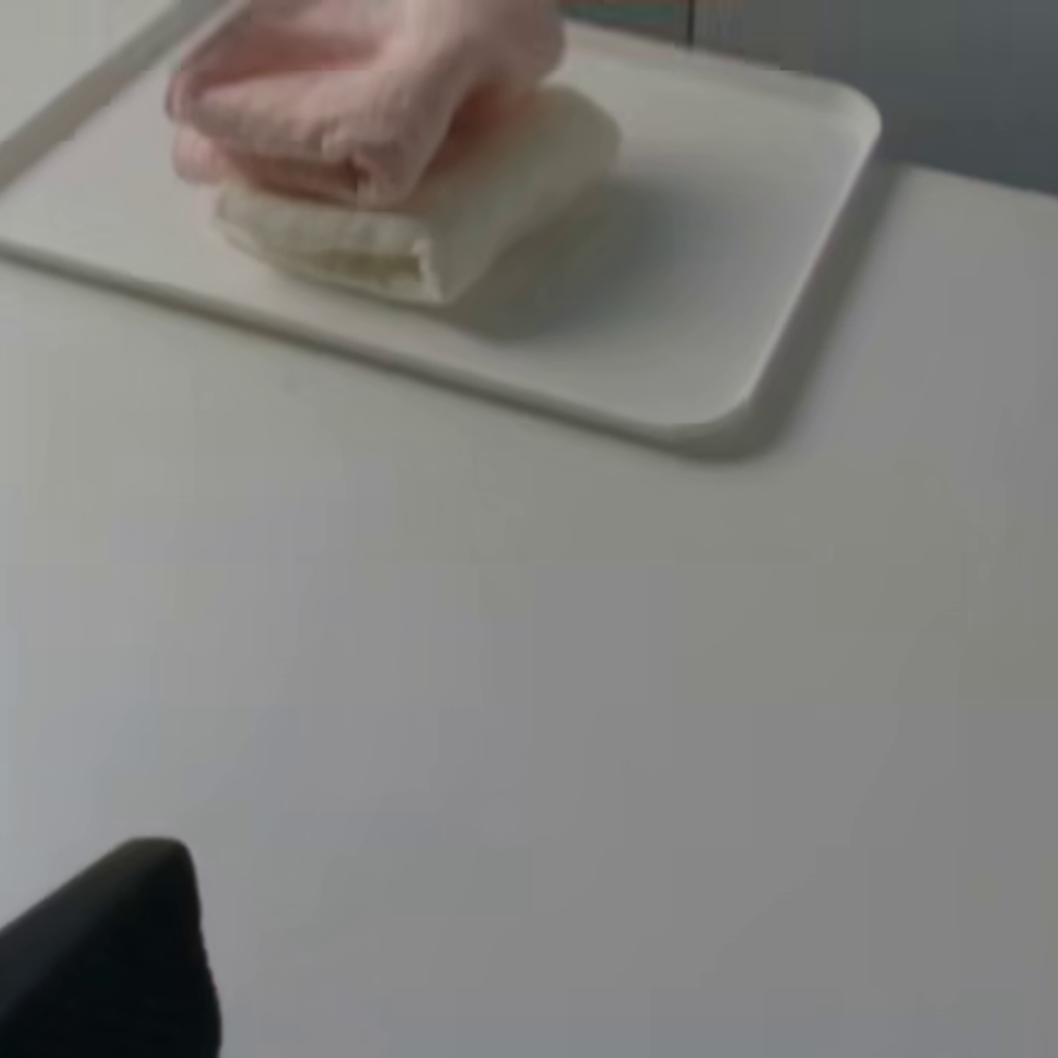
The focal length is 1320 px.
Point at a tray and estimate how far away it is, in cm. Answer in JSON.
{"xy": [638, 318], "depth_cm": 56.4}
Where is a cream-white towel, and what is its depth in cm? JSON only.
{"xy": [422, 252], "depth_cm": 52.8}
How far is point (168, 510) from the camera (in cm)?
48.3
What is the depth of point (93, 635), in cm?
44.5
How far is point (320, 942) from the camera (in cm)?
37.7
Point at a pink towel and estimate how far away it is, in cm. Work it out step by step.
Position in the image: (333, 100)
Edges: (168, 103), (510, 103)
Span in the image = 510 − 168 = 342 px
Physical span ≈ 13.6 cm
Distance from the camera = focal length × physical span ÷ span in the image = 1320 × 13.6 ÷ 342 = 52.5 cm
